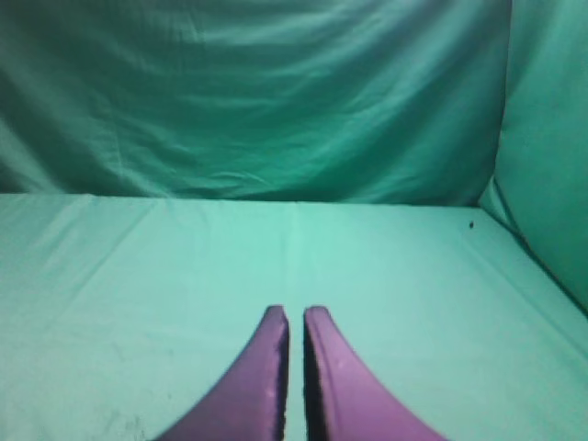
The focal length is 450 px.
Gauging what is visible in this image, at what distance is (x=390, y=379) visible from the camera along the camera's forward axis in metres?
0.393

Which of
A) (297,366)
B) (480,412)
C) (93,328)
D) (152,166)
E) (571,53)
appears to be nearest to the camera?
(480,412)

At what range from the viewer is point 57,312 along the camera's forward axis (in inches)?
19.05

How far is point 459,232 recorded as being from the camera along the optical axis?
64.4 centimetres

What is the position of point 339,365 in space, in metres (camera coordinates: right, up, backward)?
(0.008, -0.030, -0.085)

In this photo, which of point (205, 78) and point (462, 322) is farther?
point (205, 78)

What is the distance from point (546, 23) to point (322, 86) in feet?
1.002

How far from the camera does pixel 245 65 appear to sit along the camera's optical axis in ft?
2.281

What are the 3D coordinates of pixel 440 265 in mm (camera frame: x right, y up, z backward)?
(181, -76, -565)

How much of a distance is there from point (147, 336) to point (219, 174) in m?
0.389

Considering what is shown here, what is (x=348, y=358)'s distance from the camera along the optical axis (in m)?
0.088

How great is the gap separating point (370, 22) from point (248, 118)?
0.238 meters

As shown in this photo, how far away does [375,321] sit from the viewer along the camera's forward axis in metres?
0.466

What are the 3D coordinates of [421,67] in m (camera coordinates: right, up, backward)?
(0.185, 0.202, -0.671)

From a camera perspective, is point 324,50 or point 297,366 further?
point 324,50

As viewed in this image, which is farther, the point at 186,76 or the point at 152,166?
the point at 152,166

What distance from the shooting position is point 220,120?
0.744 metres

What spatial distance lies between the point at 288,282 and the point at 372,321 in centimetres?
11.2

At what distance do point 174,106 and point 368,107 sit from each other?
1.036ft

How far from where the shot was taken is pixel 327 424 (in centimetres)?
7.3

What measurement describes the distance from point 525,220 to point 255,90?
1.428ft

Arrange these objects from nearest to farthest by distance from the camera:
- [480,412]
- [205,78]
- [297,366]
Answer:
1. [480,412]
2. [297,366]
3. [205,78]

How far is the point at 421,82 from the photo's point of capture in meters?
0.678
